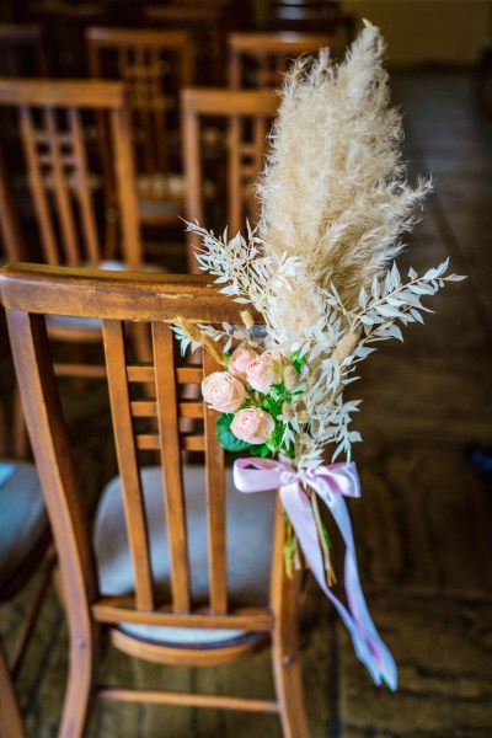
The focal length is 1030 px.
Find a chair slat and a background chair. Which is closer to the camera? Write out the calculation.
Chair slat: pixel (127, 463), depth: about 135.1 cm
Background chair: pixel (148, 112), depth: about 295.7 cm
Depths: 135.1 < 295.7
Closer: chair slat
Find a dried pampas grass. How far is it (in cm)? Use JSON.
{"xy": [337, 171], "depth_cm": 110.7}
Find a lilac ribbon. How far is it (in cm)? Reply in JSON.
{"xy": [310, 544], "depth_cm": 129.6}
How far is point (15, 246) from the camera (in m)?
2.230
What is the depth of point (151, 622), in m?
1.491
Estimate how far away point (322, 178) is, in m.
1.096
